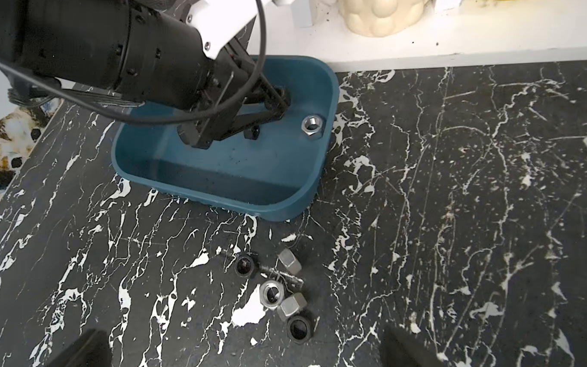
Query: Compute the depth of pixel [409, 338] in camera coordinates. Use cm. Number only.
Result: 9.6
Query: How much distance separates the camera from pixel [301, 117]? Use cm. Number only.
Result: 35.3
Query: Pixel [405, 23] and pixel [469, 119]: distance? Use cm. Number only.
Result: 12.7
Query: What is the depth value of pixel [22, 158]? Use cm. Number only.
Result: 48.6
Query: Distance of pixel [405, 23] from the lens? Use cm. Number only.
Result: 35.5
